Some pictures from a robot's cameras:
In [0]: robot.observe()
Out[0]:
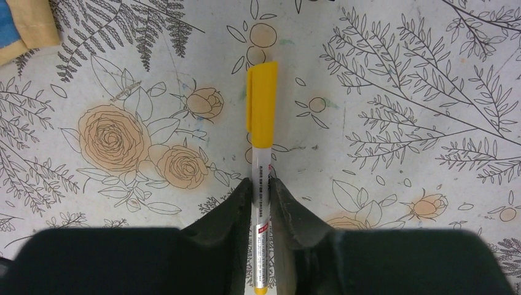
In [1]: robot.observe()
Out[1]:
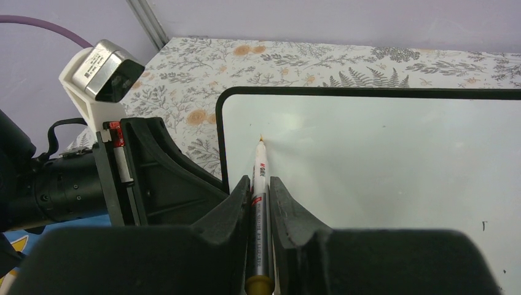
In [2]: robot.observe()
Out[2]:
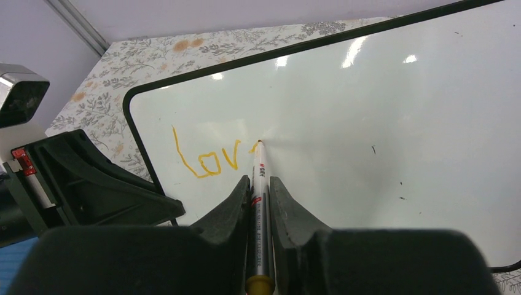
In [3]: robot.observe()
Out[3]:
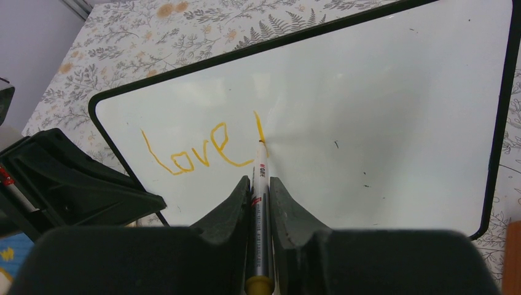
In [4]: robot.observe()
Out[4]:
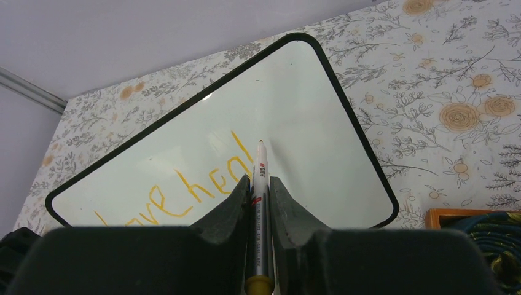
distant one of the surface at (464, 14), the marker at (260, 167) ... the surface at (464, 14)
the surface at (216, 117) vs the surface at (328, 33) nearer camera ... the surface at (216, 117)
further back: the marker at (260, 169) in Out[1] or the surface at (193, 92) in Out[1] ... the surface at (193, 92) in Out[1]
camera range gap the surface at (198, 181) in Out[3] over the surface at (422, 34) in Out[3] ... 8 centimeters
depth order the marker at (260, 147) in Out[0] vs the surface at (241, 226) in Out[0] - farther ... the marker at (260, 147) in Out[0]
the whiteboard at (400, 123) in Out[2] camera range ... 19 centimeters
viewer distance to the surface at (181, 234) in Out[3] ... 4 centimeters
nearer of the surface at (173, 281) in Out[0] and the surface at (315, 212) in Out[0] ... the surface at (173, 281) in Out[0]
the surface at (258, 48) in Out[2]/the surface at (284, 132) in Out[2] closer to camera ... the surface at (284, 132) in Out[2]
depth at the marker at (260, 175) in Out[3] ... 15 centimeters
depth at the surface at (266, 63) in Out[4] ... 21 centimeters
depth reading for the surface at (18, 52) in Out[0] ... 12 centimeters
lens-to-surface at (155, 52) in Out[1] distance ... 73 centimeters
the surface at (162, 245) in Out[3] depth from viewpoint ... 3 centimeters
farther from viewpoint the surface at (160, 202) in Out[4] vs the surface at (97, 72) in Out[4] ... the surface at (97, 72) in Out[4]
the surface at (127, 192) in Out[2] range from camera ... 23 centimeters
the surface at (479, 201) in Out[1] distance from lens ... 16 centimeters
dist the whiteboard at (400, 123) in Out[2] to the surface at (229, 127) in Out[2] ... 13 centimeters
